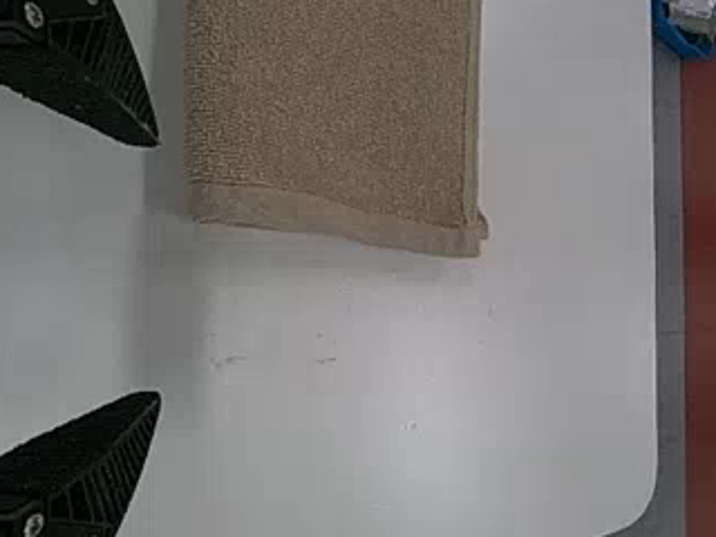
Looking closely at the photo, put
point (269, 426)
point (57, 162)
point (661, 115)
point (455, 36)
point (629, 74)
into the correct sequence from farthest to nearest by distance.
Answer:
point (661, 115) → point (629, 74) → point (455, 36) → point (269, 426) → point (57, 162)

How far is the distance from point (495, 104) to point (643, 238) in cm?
16.5

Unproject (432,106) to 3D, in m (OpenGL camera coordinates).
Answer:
(0.041, 0.090, -0.270)

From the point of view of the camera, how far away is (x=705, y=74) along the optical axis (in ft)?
6.284

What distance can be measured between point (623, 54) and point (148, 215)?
34.9 cm

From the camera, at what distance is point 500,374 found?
298 millimetres

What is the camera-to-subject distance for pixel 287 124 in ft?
0.746

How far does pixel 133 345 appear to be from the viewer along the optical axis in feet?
0.669

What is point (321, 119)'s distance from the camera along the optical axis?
0.239 m

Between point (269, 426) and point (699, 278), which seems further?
point (699, 278)

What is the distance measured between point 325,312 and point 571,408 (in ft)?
0.635

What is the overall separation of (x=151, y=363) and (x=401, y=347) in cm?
12.7

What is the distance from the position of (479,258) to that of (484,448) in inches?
4.49

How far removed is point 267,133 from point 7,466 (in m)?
0.157

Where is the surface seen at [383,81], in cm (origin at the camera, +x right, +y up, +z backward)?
(1.3, 9.8, -25.5)

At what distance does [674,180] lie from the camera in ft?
5.914

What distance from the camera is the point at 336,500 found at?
24.7 cm

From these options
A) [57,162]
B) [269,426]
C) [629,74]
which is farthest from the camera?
[629,74]

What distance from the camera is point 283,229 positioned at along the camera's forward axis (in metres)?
0.221

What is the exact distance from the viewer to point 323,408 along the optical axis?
0.244m

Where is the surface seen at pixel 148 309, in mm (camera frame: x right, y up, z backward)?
(-90, -18, -207)

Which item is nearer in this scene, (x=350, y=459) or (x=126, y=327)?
(x=126, y=327)
